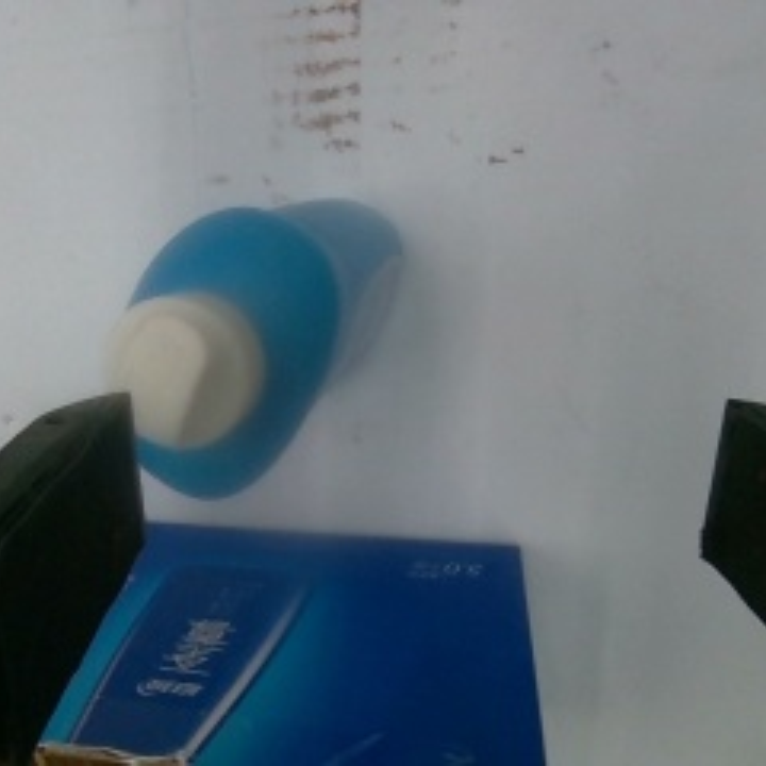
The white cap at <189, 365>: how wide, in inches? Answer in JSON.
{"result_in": 1.2}
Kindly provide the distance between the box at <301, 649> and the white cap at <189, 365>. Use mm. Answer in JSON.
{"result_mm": 167}
